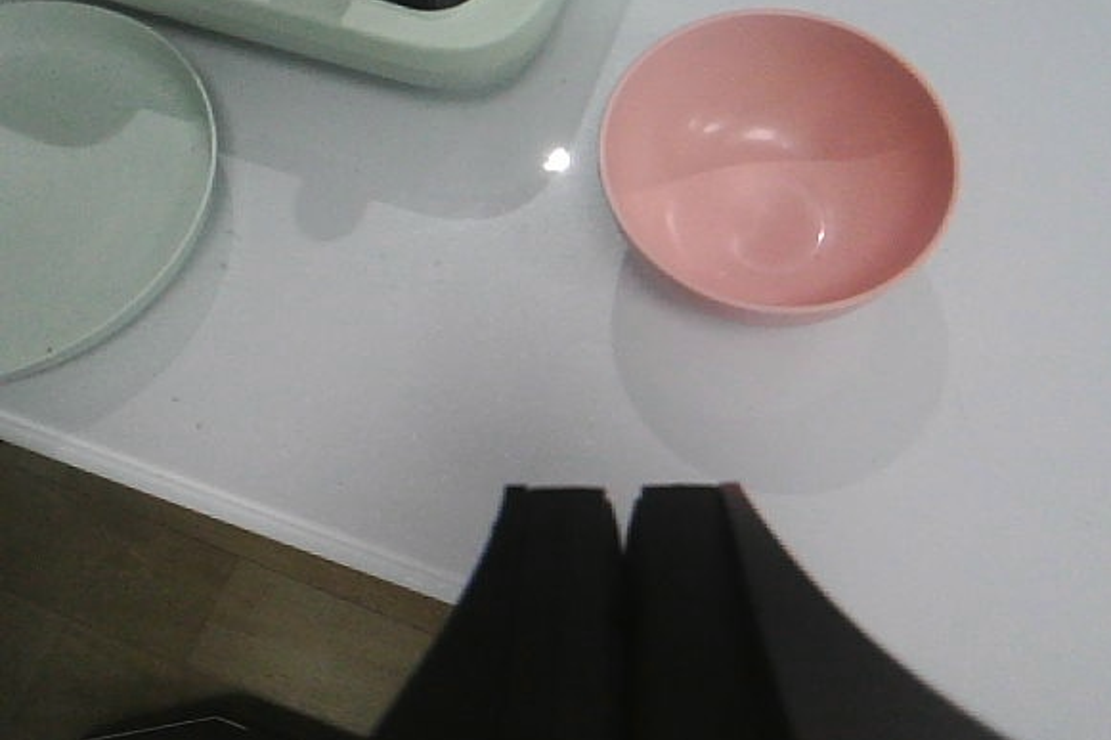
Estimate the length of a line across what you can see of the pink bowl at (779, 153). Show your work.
True span ≈ 13.4 cm
Edge pixels: (620, 84), (935, 241)
Span in pixels = √((935 - 620)² + (241 - 84)²) = 352 px
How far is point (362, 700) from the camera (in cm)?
104.9
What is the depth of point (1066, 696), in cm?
33.0
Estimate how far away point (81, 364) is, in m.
0.374
